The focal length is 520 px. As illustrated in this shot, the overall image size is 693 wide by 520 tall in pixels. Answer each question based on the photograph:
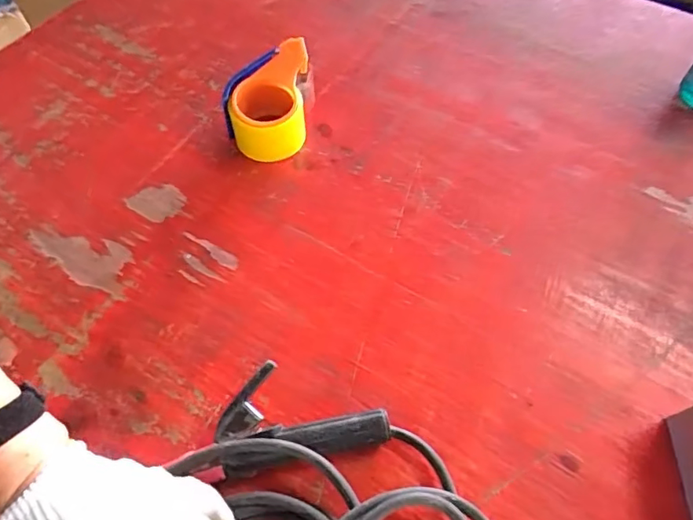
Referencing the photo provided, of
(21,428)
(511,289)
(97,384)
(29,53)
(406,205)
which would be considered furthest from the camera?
(29,53)

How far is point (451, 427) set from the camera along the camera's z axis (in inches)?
19.74

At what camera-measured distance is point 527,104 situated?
73.9 cm

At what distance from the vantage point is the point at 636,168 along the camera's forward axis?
67.7cm

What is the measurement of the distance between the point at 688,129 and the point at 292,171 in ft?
1.810

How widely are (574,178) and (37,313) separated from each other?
65.9 centimetres

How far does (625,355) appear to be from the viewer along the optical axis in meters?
0.544

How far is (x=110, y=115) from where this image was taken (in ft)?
2.389

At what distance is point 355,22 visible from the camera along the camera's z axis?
33.97 inches

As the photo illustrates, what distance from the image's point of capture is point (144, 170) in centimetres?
67.8

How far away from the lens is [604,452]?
488mm

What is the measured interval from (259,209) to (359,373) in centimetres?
24.1

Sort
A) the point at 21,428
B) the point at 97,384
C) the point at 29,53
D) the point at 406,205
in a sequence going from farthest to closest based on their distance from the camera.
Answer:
the point at 29,53
the point at 406,205
the point at 97,384
the point at 21,428

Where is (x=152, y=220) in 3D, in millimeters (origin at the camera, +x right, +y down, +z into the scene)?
(-235, -48, 629)

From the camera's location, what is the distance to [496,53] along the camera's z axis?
0.805 metres

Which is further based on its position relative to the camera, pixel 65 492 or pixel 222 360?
pixel 222 360

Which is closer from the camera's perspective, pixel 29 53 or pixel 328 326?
pixel 328 326

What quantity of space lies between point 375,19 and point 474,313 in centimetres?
55.8

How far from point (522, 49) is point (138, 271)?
2.190 ft

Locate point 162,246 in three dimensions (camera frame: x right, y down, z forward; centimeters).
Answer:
(-21.7, -1.6, 61.0)

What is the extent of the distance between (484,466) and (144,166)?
1.781 feet

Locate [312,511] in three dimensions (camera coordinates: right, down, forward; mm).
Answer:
(-29, 216, 443)

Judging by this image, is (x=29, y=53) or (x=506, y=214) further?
(x=29, y=53)
